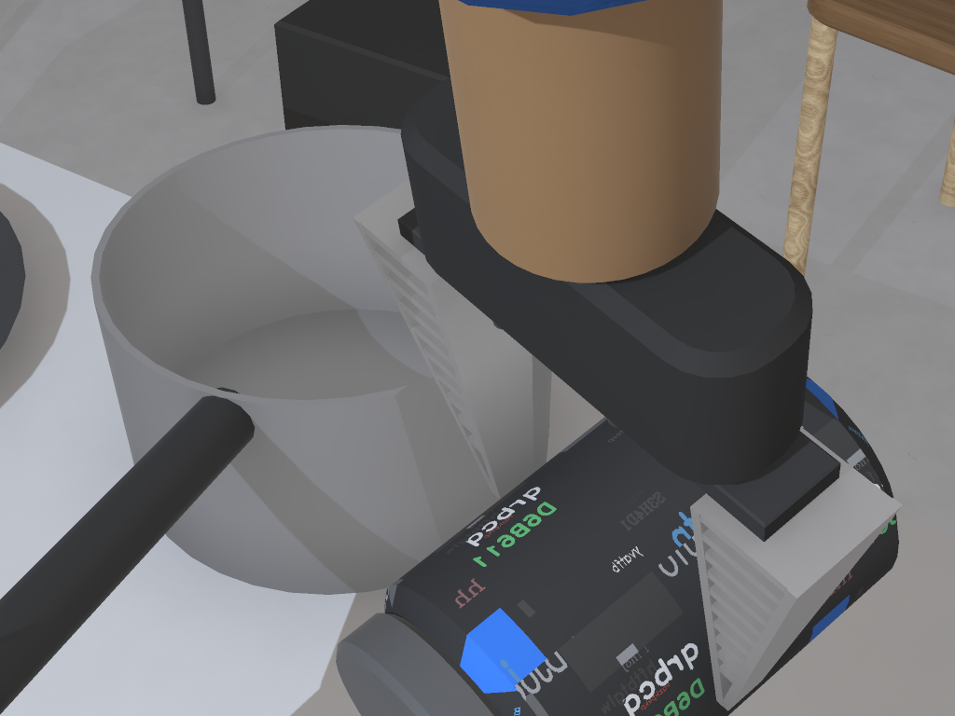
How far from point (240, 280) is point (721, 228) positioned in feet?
1.43

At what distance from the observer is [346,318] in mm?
735

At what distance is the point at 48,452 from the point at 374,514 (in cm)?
16.2

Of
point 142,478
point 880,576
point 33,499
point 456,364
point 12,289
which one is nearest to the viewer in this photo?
point 456,364

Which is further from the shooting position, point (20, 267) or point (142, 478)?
point (20, 267)

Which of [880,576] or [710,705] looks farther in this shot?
[880,576]

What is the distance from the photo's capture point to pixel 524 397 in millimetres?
414

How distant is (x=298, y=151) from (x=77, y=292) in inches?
5.50

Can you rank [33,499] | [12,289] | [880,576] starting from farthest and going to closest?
[12,289] > [33,499] > [880,576]

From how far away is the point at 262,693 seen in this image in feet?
1.92

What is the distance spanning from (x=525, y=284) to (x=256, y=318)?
425mm

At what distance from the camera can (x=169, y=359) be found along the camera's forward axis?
69.7 centimetres

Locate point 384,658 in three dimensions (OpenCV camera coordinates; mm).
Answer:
(-21, 68, 386)

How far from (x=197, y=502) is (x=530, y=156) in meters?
0.36

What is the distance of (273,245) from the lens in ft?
2.33

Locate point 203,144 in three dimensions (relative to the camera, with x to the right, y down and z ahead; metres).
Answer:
(-0.382, -0.298, 2.362)

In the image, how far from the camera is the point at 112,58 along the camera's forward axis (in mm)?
2545

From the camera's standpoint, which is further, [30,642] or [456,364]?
[30,642]

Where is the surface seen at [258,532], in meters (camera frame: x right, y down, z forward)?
(-0.078, 0.062, 0.602)

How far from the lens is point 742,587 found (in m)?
0.33

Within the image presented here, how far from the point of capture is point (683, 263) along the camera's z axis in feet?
0.97

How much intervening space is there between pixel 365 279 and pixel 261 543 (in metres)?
0.16

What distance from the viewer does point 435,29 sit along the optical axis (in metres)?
1.70
